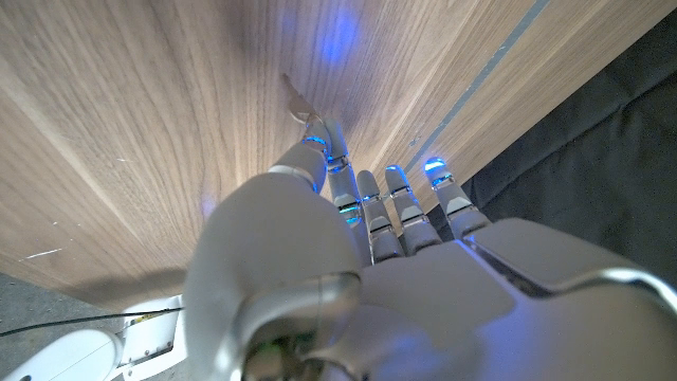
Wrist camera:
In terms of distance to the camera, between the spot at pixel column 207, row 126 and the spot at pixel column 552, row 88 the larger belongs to the spot at pixel column 552, row 88.
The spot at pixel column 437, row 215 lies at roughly 66.9 cm from the camera.
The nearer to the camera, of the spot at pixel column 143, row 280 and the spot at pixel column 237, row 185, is the spot at pixel column 237, row 185.
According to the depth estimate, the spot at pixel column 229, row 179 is 23.5 cm from the camera.
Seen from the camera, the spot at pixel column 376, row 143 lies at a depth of 28.4 cm.
